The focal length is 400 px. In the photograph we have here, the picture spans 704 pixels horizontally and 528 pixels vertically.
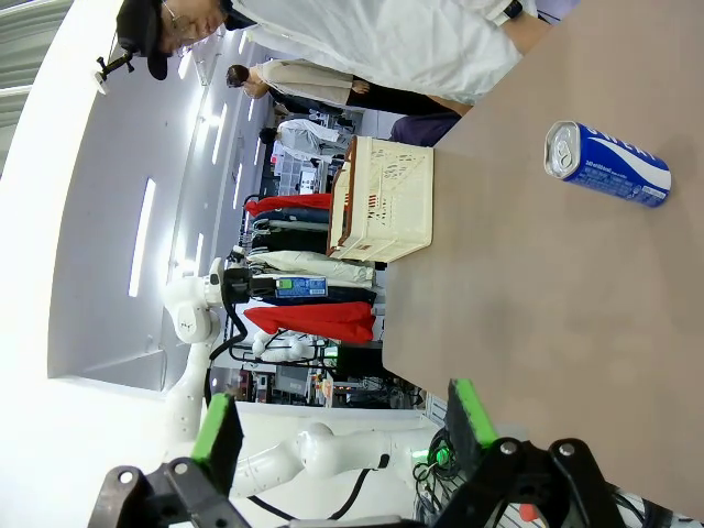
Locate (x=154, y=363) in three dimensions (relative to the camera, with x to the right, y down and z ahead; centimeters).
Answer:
(-225.0, 103.8, 404.0)

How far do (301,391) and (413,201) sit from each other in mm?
3691

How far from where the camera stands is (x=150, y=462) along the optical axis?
5.893ft

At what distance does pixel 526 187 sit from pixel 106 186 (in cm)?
281.4

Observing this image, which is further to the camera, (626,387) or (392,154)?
(392,154)

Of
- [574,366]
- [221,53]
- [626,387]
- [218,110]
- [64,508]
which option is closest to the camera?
[626,387]

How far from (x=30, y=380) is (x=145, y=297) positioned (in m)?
1.881

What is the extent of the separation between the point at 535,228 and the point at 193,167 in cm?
487.3

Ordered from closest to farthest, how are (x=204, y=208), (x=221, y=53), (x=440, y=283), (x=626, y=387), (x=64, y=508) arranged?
(x=626, y=387) → (x=440, y=283) → (x=64, y=508) → (x=221, y=53) → (x=204, y=208)

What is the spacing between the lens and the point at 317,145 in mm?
5709

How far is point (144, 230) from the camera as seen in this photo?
3.367 meters

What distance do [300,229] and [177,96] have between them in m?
2.474

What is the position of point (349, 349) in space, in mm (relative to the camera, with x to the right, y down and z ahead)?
(-29, 630, 3200)

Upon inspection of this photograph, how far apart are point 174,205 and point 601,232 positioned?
4480 mm

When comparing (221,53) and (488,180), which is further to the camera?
(221,53)

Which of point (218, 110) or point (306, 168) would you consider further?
point (306, 168)

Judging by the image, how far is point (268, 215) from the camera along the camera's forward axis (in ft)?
7.667

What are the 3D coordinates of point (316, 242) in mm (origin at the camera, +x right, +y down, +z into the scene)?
(-215, -174, 2322)

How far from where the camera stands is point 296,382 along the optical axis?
4281 mm

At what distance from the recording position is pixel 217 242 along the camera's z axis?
20.057 ft

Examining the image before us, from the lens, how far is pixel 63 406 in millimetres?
1767

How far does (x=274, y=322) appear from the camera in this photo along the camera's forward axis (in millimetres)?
2168

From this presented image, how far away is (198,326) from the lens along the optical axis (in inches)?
37.70
